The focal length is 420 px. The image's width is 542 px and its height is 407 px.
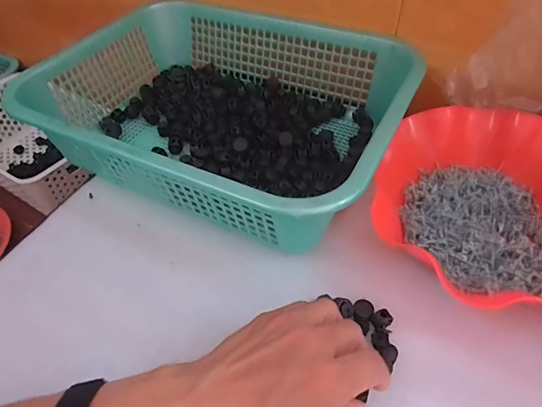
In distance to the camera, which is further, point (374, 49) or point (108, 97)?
point (108, 97)

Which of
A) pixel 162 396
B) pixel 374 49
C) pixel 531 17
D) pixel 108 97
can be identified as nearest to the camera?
pixel 162 396

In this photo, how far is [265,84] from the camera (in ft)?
1.838

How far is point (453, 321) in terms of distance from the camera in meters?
0.344

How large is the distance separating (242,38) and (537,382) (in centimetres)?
49.3

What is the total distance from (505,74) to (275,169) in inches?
9.78

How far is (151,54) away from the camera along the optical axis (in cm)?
58.5

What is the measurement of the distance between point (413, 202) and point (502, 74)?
0.512 ft

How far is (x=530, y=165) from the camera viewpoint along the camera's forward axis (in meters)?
0.419

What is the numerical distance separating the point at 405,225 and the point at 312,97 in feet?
0.776

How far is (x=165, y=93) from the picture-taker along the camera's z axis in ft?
1.840

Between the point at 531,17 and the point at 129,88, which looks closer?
the point at 531,17

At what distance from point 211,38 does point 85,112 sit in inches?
8.00

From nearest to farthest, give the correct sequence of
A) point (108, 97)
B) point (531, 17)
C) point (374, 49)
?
point (531, 17) → point (374, 49) → point (108, 97)

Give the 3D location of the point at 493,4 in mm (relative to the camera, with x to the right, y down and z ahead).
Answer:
(225, -201, 422)

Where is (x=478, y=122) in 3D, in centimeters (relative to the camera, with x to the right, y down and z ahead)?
(21.4, -8.4, 43.3)

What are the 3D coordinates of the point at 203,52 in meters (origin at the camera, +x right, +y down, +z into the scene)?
(-0.097, -0.218, 0.595)

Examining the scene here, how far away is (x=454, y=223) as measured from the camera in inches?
15.19

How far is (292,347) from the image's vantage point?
25.5cm

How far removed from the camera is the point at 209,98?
539 millimetres

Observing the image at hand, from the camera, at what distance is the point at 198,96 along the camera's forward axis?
1.789 feet

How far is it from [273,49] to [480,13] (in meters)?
0.241

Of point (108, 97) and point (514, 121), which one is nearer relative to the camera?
point (514, 121)
